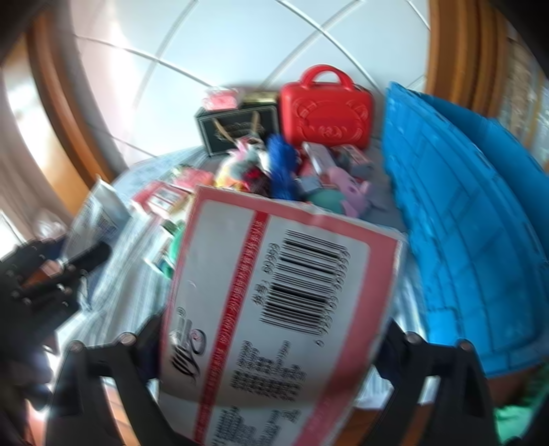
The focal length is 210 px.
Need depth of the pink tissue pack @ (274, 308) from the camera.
I'd say 71 millimetres.
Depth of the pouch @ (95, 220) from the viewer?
Depth: 140 millimetres.
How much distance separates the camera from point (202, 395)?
Looks like 66 millimetres.
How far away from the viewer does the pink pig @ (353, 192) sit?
About 451 millimetres.
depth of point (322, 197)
Roughly 423 millimetres.
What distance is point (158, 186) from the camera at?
Roughly 598 millimetres.
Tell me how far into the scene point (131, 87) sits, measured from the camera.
Approximately 560 millimetres.
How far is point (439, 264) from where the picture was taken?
It's 242 millimetres away.
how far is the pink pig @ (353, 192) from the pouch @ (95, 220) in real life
471 millimetres
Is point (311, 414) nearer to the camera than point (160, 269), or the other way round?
Point (311, 414) sits closer.
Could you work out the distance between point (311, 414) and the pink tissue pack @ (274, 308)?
Around 52 millimetres, point to point.
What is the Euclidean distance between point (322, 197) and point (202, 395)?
Somewhere around 408 millimetres.
